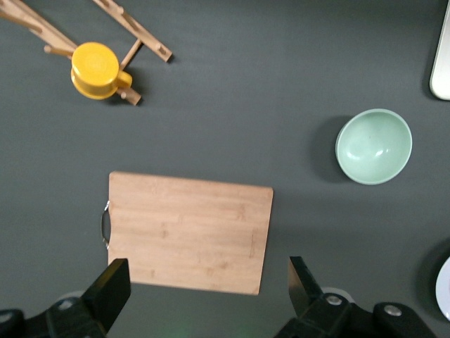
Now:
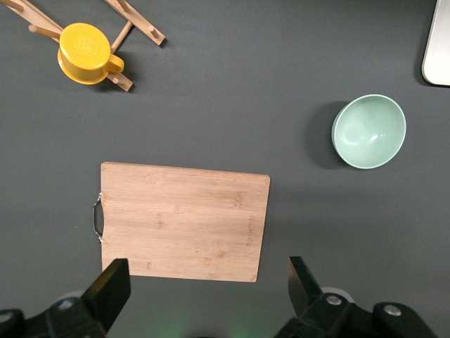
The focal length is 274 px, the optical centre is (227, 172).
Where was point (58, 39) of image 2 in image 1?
[71, 58]
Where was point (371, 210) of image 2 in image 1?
[377, 226]
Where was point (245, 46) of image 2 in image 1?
[249, 61]
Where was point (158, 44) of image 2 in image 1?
[165, 60]
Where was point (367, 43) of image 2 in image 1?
[372, 58]
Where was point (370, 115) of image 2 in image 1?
[375, 130]
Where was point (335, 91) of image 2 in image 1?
[340, 106]
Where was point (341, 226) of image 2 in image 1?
[345, 241]
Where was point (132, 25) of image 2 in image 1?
[141, 43]
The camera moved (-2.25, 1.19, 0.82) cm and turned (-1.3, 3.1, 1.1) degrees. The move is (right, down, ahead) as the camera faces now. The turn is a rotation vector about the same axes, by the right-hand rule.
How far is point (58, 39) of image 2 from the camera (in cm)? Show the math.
In image 1: (71, 58)
Lens distortion: small
Without the rotation = (71, 58) rotated by (1.3, -3.1, -1.1) degrees = (47, 50)
Parallax in x = 47 − 58 = -11 px
Pixels from centre = 47 − 227 = -180 px
Depth = (focal length × move right − pixels from centre × move ahead) / parallax = (274 × (-2.25) − (-180) × 0.82) / (-11) = (-616.5 − (-147.6)) / (-11) = -468.9 / (-11) = 42.6 cm
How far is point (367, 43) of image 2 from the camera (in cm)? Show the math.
In image 1: (372, 58)
Lens distortion: small
Without the rotation = (372, 58) rotated by (1.3, -3.1, -1.1) degrees = (353, 51)
Parallax in x = 353 − 367 = -14 px
Pixels from centre = 353 − 227 = 126 px
Depth = (focal length × move right − pixels from centre × move ahead) / parallax = (274 × (-2.25) − 126 × 0.82) / (-14) = (-616.5 − 103.32) / (-14) = -719.82 / (-14) = 51.4 cm
